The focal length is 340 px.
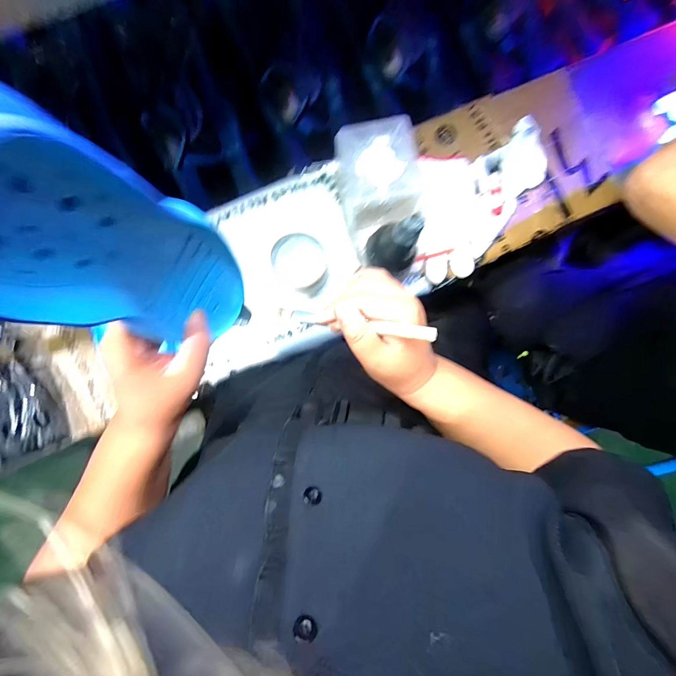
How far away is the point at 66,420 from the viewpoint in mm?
517

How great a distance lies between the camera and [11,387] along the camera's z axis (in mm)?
511

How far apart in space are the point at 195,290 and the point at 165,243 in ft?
0.187

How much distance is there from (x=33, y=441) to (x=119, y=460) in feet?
1.194

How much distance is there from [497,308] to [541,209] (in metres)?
0.243

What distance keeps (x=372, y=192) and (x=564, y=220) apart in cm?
34.6

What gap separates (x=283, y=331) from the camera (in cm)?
51.9

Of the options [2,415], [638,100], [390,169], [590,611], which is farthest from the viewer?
[638,100]

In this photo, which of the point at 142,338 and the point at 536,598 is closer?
the point at 536,598

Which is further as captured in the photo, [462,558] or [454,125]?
[454,125]

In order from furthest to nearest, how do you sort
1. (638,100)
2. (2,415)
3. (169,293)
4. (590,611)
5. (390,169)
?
1. (638,100)
2. (2,415)
3. (390,169)
4. (169,293)
5. (590,611)

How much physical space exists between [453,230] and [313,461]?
1.407 feet

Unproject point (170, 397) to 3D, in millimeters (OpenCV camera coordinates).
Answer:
(-135, 48, 271)

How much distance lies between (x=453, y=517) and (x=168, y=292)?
9.61 inches

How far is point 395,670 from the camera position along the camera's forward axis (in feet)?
0.531

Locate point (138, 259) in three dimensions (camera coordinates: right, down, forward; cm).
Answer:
(-12.0, -4.7, 20.2)

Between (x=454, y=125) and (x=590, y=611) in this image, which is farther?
(x=454, y=125)

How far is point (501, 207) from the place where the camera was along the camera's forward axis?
1.726 ft

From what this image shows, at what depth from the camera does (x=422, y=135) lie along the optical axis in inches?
21.42

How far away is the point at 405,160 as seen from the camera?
429mm

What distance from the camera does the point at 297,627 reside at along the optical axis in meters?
0.178

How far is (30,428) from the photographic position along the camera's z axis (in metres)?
0.510

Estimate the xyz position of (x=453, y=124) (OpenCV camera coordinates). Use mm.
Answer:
(187, -345, 544)
